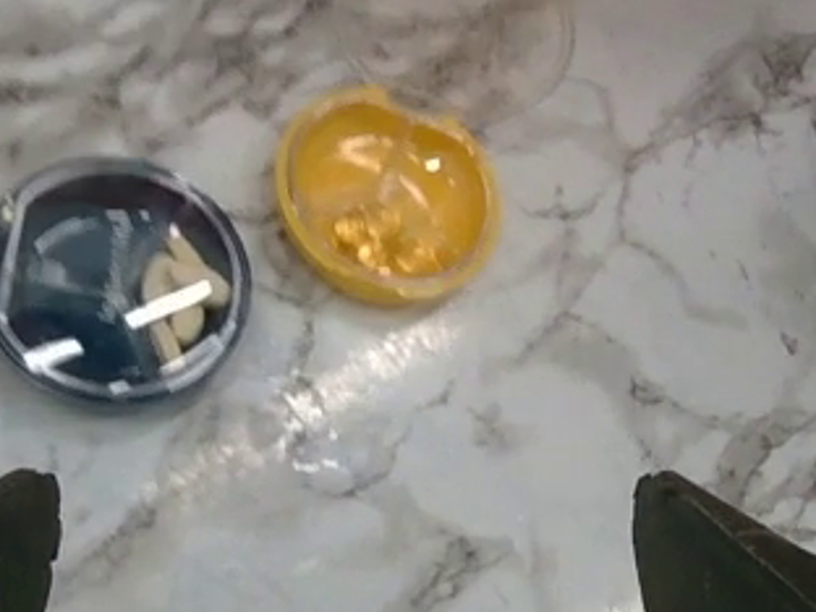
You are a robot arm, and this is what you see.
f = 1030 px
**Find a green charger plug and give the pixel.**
No green charger plug visible

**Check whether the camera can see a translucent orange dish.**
Yes

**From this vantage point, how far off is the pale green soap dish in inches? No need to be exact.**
Pale green soap dish not found

